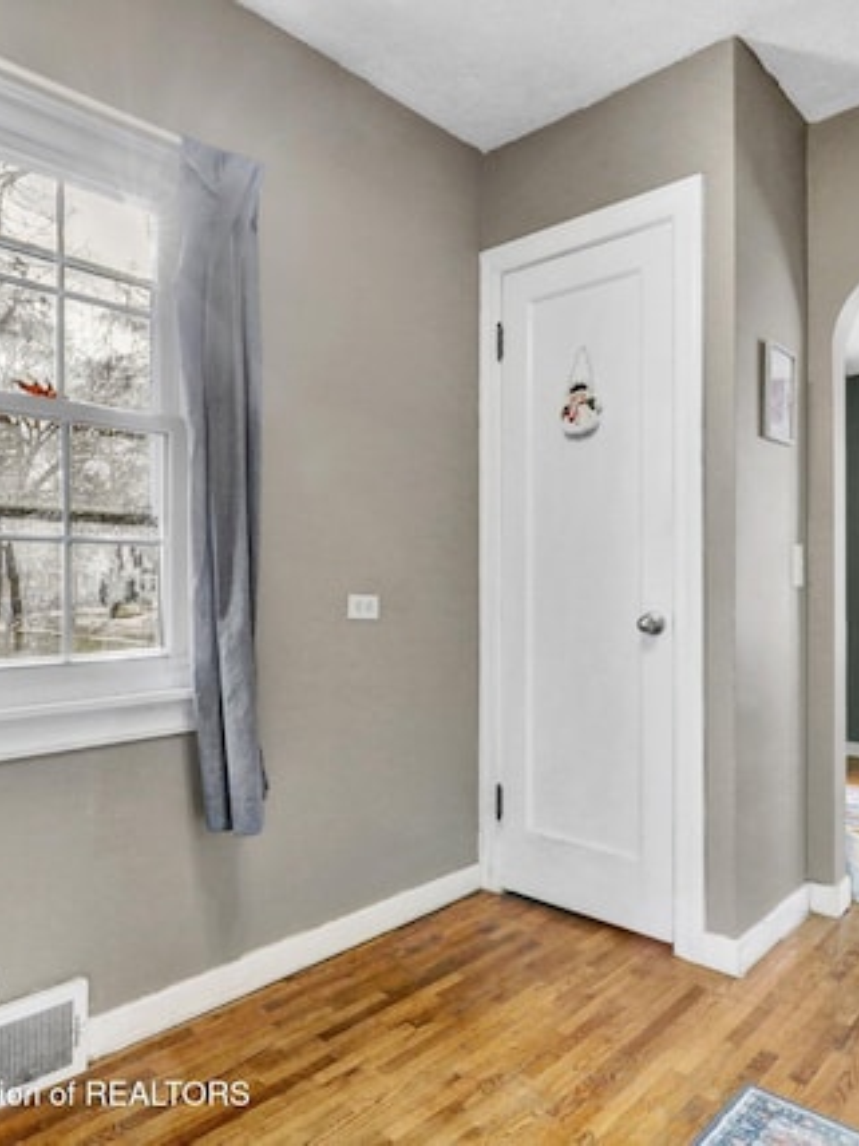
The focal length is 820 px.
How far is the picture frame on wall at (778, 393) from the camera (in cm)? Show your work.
Edges: (779, 345), (777, 443)
True size ≈ 29.6 cm
Size in the image = √((779 − 777)² + (443 − 345)²) = 98 px
Depth = focal length × true size / size in the image = 820 × 29.6 / 98 = 247.7 cm
